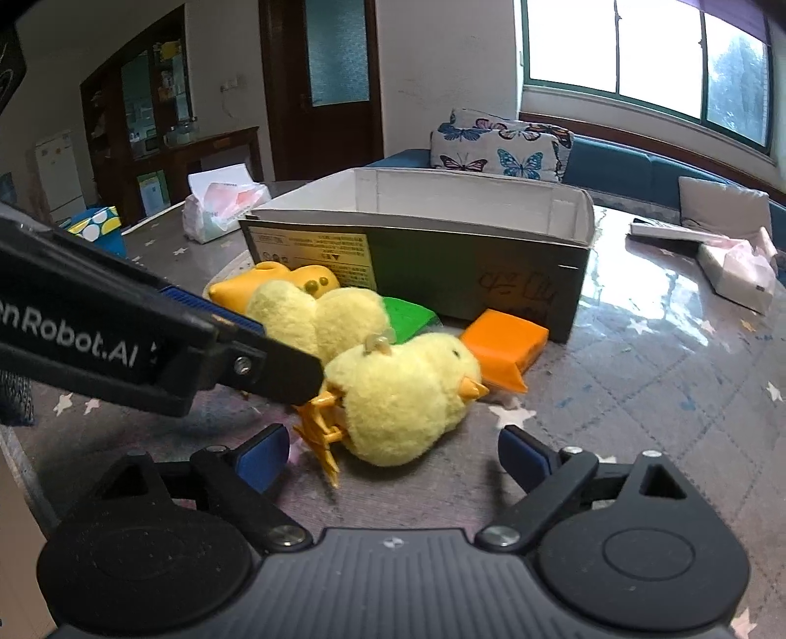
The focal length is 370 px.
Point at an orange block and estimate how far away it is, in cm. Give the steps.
Location: (506, 344)
Opposite edges: (462, 333), (533, 362)
Apparent span = √((533 − 462)² + (362 − 333)²) = 77 px
True span ≈ 4.5 cm
Depth = focal length × true span ÷ apparent span = 370 × 4.5 ÷ 77 = 21.6 cm
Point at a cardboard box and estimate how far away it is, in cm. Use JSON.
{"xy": [451, 243], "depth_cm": 22.2}
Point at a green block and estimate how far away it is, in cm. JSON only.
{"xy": [410, 318], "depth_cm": 23.4}
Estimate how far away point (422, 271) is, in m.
0.25
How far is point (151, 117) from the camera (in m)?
2.81
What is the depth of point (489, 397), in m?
0.20
